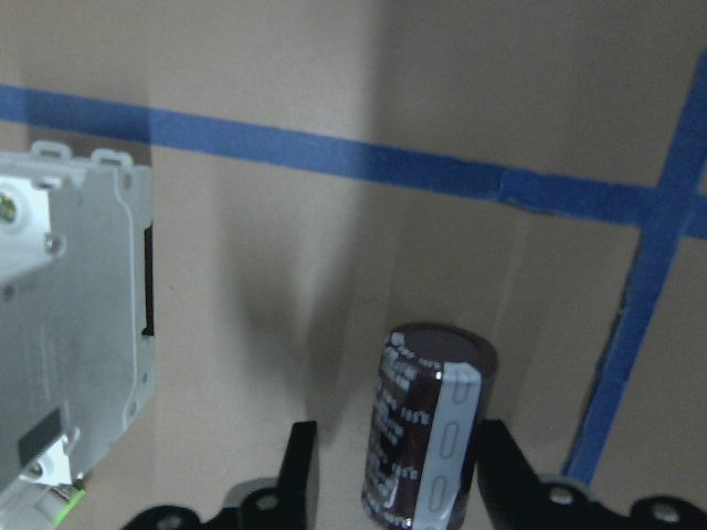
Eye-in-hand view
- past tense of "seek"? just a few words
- sought
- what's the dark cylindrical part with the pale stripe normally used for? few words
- storing electrical charge in circuits
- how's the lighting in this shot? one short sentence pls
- It's fairly dim, with soft shadows across the surface.
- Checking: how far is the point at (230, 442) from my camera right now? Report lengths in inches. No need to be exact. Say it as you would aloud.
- seven inches
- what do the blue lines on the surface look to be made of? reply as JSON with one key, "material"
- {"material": "adhesive tape"}
